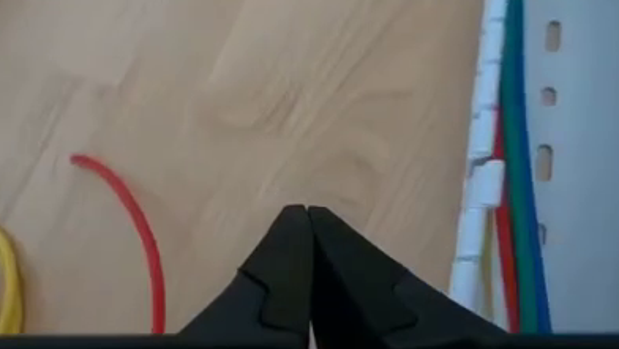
<question>For the point at (135, 152) and the point at (570, 198), which is farther from the camera?</question>
<answer>point at (135, 152)</answer>
<question>Estimate the distance between the camera and the point at (403, 82). Measure in mm. Leave out the unit.</question>
<answer>206</answer>
<question>Tell me how far into the scene the point at (294, 258) sits, measured from the camera. Measure in mm. Leave out the unit.</question>
<answer>81</answer>
<question>The point at (51, 125) and the point at (441, 79): which is further from the camera?</question>
<answer>point at (51, 125)</answer>
<question>how far away is the point at (51, 125) from the point at (570, 198)
Measure in mm. Leave out the unit.</question>
<answer>224</answer>
<question>I want to know how far the point at (68, 247) is from the camera. Measure in mm. Leave out the unit.</question>
<answer>217</answer>
<question>Length of the straight line joining the point at (403, 82) and the point at (294, 258), in mm? Leave out the unit.</question>
<answer>141</answer>
